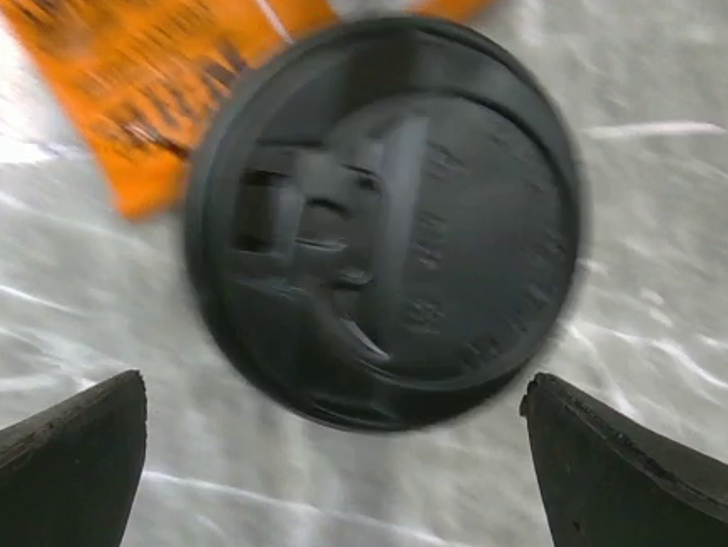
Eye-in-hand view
[request] Point (x=285, y=235) and point (x=35, y=132): how much farther off is the second one? Report lengths in millimetres. No need to be exact.
[reply] Roughly 99 mm farther from the camera.
[request] What's the depth to point (x=362, y=54)? Report lengths in millimetres. No need to be exact.
[reply] Roughly 131 mm.
[request] Please report the distance between the lens and point (x=675, y=414). Report lengths in millimetres. No need to be exact.
[reply] I'd estimate 284 mm.
